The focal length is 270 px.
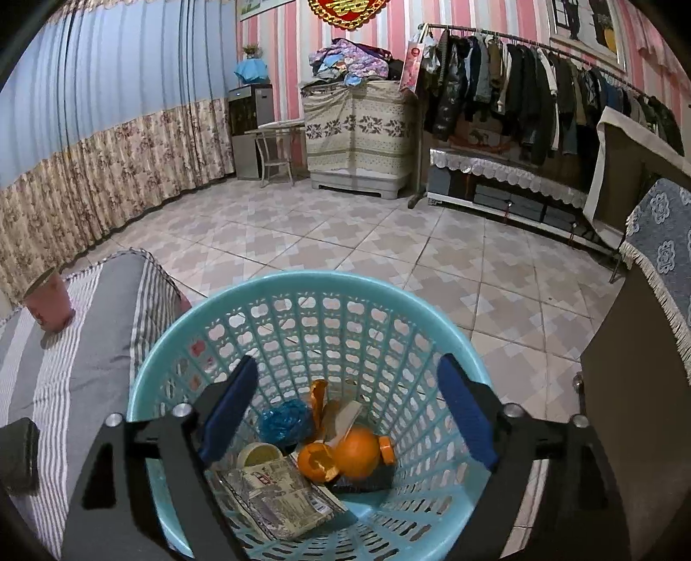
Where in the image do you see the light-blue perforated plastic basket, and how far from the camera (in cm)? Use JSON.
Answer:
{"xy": [311, 285], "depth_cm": 23.9}

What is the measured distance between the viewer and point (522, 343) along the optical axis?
76.5 cm

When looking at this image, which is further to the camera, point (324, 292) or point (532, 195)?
point (532, 195)

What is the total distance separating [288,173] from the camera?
2375 mm

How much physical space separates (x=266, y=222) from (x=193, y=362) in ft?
4.866

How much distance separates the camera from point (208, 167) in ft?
7.703

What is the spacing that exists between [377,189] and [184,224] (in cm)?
144.3

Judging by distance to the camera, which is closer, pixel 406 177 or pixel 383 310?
pixel 383 310

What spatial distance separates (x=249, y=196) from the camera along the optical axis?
2021 mm

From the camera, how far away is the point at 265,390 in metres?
0.283

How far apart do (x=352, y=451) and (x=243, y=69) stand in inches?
117.05

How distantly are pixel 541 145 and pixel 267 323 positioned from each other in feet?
5.379

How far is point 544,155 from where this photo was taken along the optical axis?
1.080m

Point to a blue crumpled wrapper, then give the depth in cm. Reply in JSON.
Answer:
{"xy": [285, 421], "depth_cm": 27.6}

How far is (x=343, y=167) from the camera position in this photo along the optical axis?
5.980ft

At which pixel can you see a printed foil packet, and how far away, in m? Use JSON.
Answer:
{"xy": [272, 496], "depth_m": 0.182}

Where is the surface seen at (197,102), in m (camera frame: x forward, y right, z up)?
(1.876, -1.493, 1.805)

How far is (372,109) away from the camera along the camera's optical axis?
1481 millimetres

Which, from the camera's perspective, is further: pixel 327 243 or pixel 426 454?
pixel 327 243

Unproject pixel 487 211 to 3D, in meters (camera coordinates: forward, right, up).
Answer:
(1.625, 0.973, 0.497)
